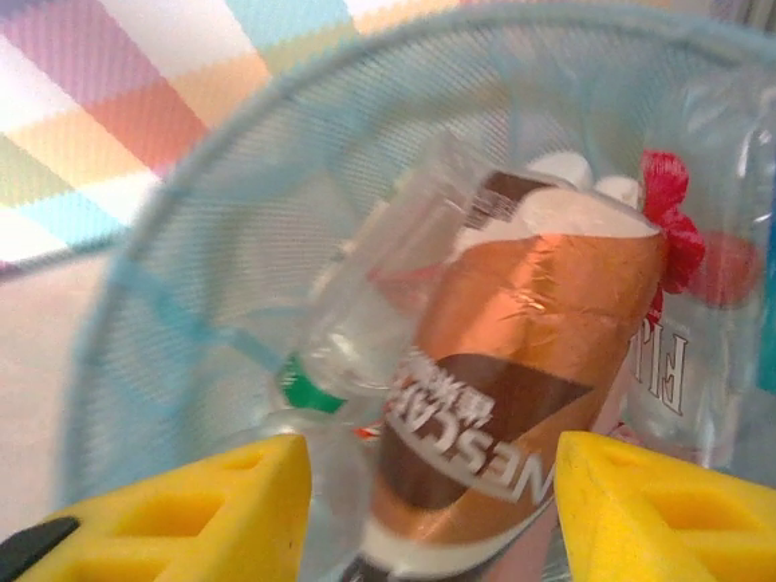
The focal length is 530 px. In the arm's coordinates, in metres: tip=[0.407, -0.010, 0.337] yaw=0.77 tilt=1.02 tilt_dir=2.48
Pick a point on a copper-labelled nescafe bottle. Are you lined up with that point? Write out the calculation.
Copper-labelled nescafe bottle: pixel (509, 341)
Spot straight below the gripper: (468, 492)
Gap right in the picture ≈ 0.014 m
Gap up in the picture ≈ 0.032 m
Picture right, in the arm's axes = (cos(yaw), sin(yaw)) = (cos(0.77), sin(0.77)) = (0.718, 0.696)
Picture up, in the arm's axes = (-sin(yaw), cos(yaw)) = (-0.696, 0.718)
Move = gap right · picture right + gap up · picture up = 0.014 · (0.718, 0.696) + 0.032 · (-0.696, 0.718) = (-0.012, 0.033) m
New position = tip + move = (0.407, -0.010) + (-0.012, 0.033) = (0.395, 0.023) m
Distance to move = √((-0.012)² + 0.033²) = 0.035 m
Lined up (within 0.02 m)? 0.035 ≥ 0.02, so no
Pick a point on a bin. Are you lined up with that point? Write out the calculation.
Bin: pixel (161, 207)
Spot straight below the gripper: (468, 492)
Gap right in the picture ≈ -0.113 m
Gap up in the picture ≈ 0.104 m
Picture right, in the arm's axes = (cos(yaw), sin(yaw)) = (cos(0.77), sin(0.77)) = (0.718, 0.696)
Picture up, in the arm's axes = (-sin(yaw), cos(yaw)) = (-0.696, 0.718)
Move = gap right · picture right + gap up · picture up = -0.113 · (0.718, 0.696) + 0.104 · (-0.696, 0.718) = (-0.154, -0.004) m
New position = tip + move = (0.407, -0.010) + (-0.154, -0.004) = (0.253, -0.014) m
Distance to move = √((-0.154)² + (-0.004)²) = 0.154 m
Lined up (within 0.02 m)? 0.154 ≥ 0.02, so no
